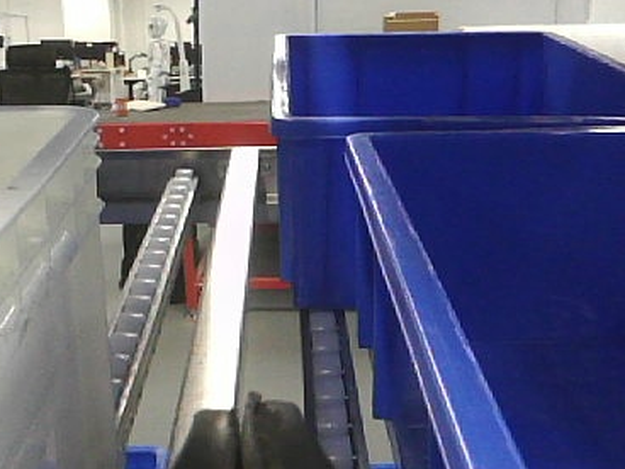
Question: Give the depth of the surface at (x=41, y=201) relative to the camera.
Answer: Roughly 34.2 centimetres.

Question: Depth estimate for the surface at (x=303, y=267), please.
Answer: 74.1 centimetres, roughly.

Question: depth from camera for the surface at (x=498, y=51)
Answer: It's 115.0 centimetres away.

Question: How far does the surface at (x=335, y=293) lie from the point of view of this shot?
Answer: It's about 74.9 centimetres away.

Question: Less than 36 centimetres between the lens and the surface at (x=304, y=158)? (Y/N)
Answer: N

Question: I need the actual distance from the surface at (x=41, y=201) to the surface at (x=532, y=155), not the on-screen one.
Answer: It's about 38.6 centimetres.

